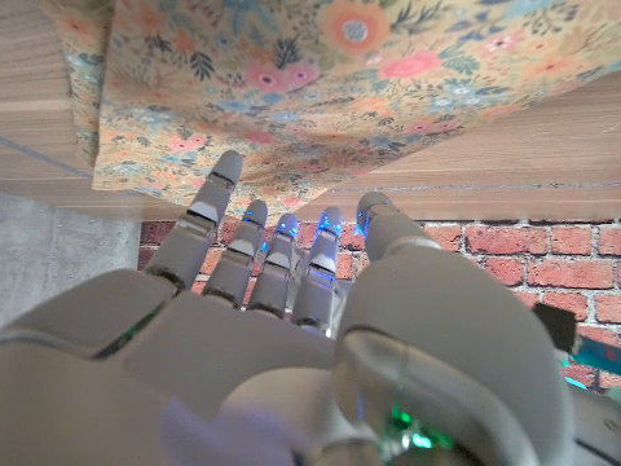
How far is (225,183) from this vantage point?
13.8cm

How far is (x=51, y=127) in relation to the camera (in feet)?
0.839

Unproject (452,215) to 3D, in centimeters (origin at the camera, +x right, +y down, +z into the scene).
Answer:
(31.4, -3.5, 67.2)

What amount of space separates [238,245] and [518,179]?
428mm

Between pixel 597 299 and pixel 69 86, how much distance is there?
98.3cm

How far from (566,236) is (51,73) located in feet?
3.060

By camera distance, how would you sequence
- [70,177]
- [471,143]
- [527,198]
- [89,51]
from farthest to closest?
[527,198], [70,177], [471,143], [89,51]

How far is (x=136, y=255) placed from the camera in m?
0.736

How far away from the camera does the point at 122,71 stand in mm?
157

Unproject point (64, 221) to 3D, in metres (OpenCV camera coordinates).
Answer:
(-0.542, -0.022, 0.592)

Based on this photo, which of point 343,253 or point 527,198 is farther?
point 343,253

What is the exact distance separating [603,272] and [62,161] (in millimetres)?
1042

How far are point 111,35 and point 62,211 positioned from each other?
63.6 cm

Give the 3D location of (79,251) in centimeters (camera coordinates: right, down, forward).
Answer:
(-54.2, 4.1, 63.3)

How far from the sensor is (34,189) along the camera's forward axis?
447mm

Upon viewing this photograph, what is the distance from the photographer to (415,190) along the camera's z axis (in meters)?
0.473

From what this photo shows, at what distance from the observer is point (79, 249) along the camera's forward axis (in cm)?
63.3

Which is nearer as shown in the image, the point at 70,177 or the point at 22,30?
the point at 22,30

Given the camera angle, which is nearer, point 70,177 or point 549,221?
point 70,177

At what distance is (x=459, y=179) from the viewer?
41.7cm

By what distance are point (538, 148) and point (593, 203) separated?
36.2 centimetres

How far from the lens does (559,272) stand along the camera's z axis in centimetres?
70.0

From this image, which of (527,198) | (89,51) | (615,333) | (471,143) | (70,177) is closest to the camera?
(89,51)
